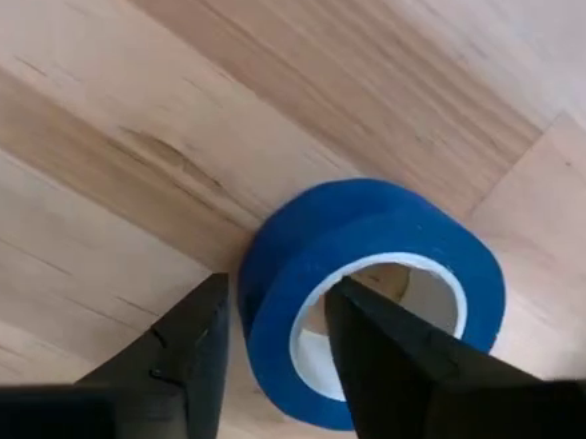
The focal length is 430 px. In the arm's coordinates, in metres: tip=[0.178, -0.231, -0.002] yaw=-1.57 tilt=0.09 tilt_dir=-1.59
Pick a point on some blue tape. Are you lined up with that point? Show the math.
Blue tape: pixel (342, 228)
Going straight down, the gripper lands at: (282, 289)
Offset right in the picture ≈ 0.009 m
Offset up in the picture ≈ 0.022 m
Picture right, in the arm's axes = (cos(yaw), sin(yaw)) = (cos(-1.57), sin(-1.57)) = (0.001, -1.000)
Picture up, in the arm's axes = (-sin(yaw), cos(yaw)) = (1.000, 0.001)
Move = offset right * picture right + offset up * picture up = 0.009 * (0.001, -1.000) + 0.022 * (1.000, 0.001) = (0.022, -0.009) m
New position = tip + move = (0.178, -0.231) + (0.022, -0.009) = (0.200, -0.240) m
Length of the move = sqrt(0.022^2 + (-0.009)^2) = 0.024 m
Lined up (within 0.02 m)? 0.024 >= 0.02, so no
